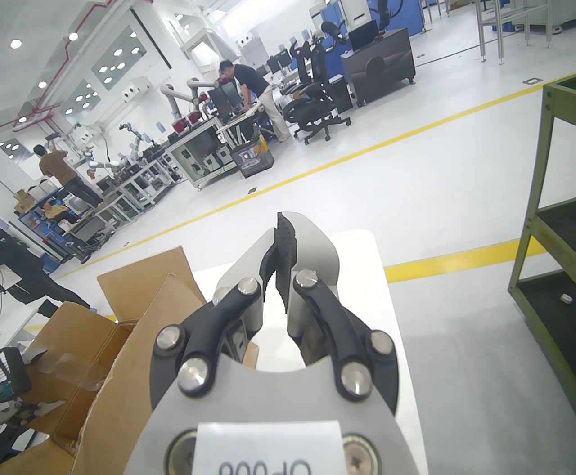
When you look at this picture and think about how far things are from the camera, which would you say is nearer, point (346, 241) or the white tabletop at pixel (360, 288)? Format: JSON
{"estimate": "white tabletop at pixel (360, 288)"}
